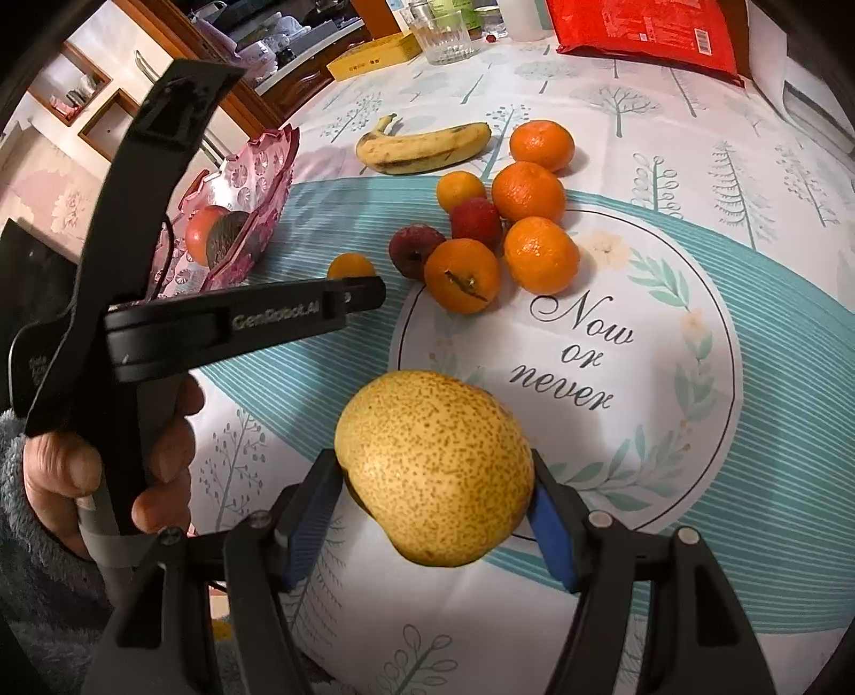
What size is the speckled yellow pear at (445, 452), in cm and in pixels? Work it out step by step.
Real size ≈ 5.0 cm
Endpoints: (369, 515), (503, 406)
Apparent size = √((503 − 369)² + (515 − 406)²) = 173 px
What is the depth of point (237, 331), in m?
0.078
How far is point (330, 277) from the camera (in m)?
0.190
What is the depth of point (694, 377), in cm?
12.7
